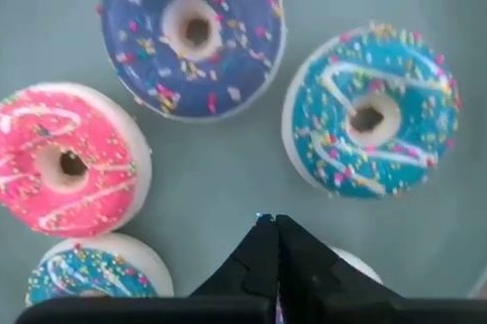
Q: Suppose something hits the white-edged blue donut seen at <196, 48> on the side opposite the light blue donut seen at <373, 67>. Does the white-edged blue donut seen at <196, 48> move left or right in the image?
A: right
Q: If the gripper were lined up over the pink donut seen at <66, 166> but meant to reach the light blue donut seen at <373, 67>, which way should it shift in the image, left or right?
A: right
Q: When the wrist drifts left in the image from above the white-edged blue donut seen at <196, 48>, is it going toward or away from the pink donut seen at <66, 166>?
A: toward
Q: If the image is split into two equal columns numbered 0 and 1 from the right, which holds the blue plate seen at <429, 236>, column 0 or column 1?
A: column 0
